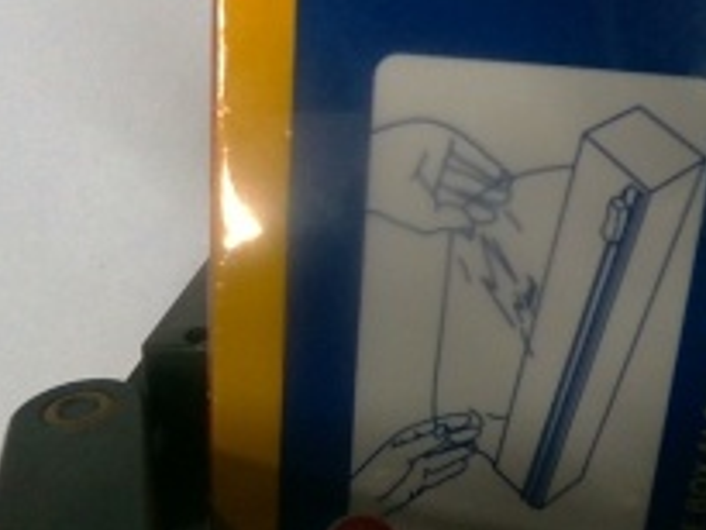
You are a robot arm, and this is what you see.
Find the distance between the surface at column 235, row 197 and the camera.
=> About 0.063 metres from the camera.
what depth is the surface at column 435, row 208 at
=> I'd estimate 0.060 metres.
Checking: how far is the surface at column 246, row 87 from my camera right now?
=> Somewhere near 0.061 metres.
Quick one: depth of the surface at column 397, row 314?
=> 0.063 metres.
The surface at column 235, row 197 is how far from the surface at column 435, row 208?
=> It's about 0.017 metres.
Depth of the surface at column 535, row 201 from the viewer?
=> About 0.059 metres.
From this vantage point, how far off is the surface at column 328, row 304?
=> The depth is 0.064 metres.
